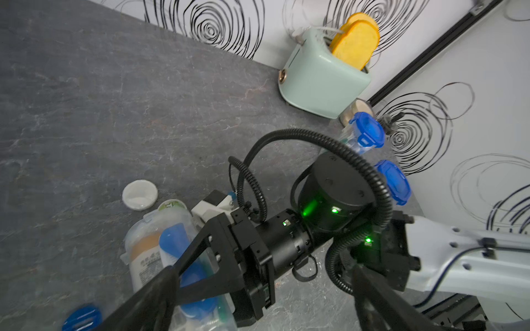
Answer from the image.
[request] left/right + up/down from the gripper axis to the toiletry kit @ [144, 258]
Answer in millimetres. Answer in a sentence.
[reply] To center the toiletry kit @ [144, 258] on the tool axis, the gripper moves 121 mm to the left and 75 mm down.
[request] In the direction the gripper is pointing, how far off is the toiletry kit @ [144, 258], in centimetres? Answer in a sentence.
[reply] Measured along the approach axis, the fingertips are short of the toiletry kit @ [144, 258] by 6.8 cm.
